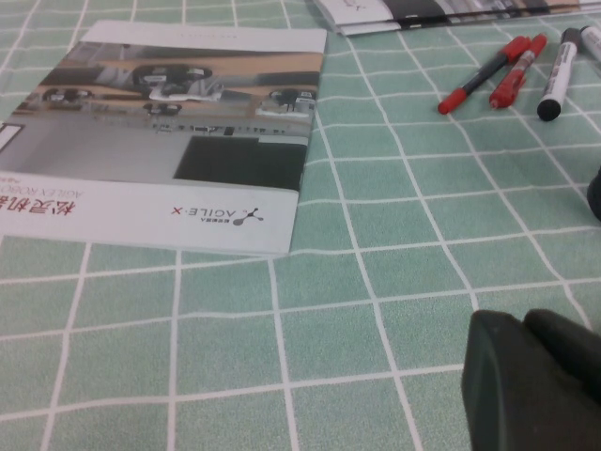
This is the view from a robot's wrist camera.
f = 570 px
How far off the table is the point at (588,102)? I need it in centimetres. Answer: 0.0 cm
